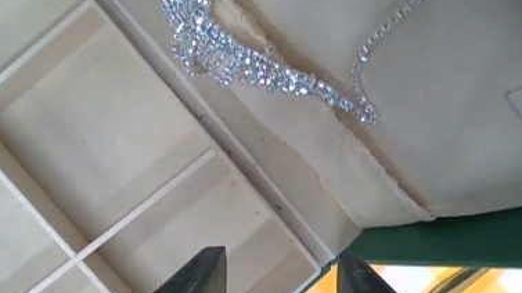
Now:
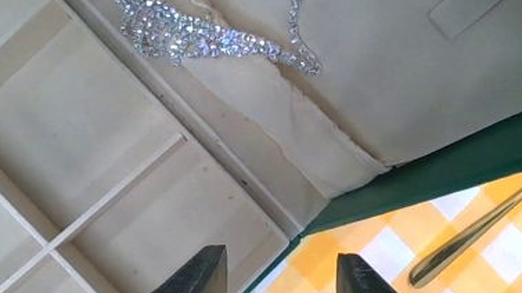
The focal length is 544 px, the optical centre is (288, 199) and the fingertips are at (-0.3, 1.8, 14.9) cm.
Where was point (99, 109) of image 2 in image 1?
[129, 117]
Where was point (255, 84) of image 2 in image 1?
[305, 119]
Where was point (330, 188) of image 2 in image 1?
[366, 222]
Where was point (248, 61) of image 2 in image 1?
[303, 99]
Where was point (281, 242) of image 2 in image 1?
[312, 268]
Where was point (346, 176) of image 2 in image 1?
[387, 215]
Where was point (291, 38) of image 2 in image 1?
[352, 86]
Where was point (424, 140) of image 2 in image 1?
[476, 200]
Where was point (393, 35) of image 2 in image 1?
[464, 105]
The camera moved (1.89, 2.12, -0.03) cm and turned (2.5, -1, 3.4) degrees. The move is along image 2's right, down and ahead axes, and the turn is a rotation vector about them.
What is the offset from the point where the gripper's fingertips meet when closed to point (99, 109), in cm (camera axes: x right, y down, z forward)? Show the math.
In image 1: (129, 117)
Lens distortion: small
Without the rotation = (129, 117) rotated by (-2.5, 1, -3.4) degrees = (136, 151)
Parallax in y = 151 - 109 = 42 px
Pixels from centre = 151 - 199 = -48 px
Depth = (focal length · move down - pixels from centre · move ahead) / parallax = (544 · 2.12 - (-48) · (-0.03)) / 42 = (1153.28 - 1.44) / 42 = 1151.84 / 42 = 27.4 cm
Right of the camera = (x - centre x) · depth / focal length = (99 - 288) · 27.4 / 544 = -9.5 cm
Down from the camera = (y - centre y) · depth / focal length = (109 - 199) · 27.4 / 544 = -4.5 cm
Offset = (right, down, depth) - fingertips = (-9.5, -4.5, 27.4) - (-0.3, 1.8, 14.9) = (-9.2, -6.3, 12.5) cm
Between the fingers? no
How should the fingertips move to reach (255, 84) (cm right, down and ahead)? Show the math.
In image 1: (305, 119)
Lens distortion: small
Without the rotation = (305, 119) rotated by (-2.5, 1, -3.4) degrees = (310, 142)
Parallax in y = 142 - 84 = 58 px
Pixels from centre = 142 - 199 = -57 px
Depth = (focal length · move down - pixels from centre · move ahead) / parallax = (544 · 2.12 - (-57) · (-0.03)) / 58 = (1153.28 - 1.71) / 58 = 1151.57 / 58 = 19.9 cm
Right of the camera = (x - centre x) · depth / focal length = (255 - 288) · 19.9 / 544 = -1.2 cm
Down from the camera = (y - centre y) · depth / focal length = (84 - 199) · 19.9 / 544 = -4.2 cm
Offset = (right, down, depth) - fingertips = (-1.2, -4.2, 19.9) - (-0.3, 1.8, 14.9) = (-0.9, -6.0, 5.0) cm
Between the fingers? no
